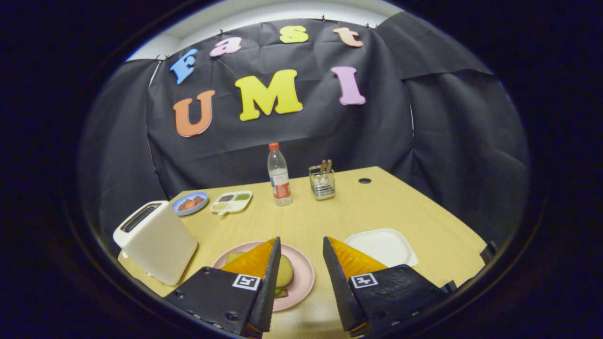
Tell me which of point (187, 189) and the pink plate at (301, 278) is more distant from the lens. Point (187, 189)
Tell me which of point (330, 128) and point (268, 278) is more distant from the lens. Point (330, 128)
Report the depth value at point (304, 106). Around 77.9 cm
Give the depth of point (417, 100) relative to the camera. Around 63.4 cm
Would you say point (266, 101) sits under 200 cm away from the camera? Yep
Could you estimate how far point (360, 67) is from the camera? Around 67.1 cm
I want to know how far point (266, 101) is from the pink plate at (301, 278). Around 89.0 cm
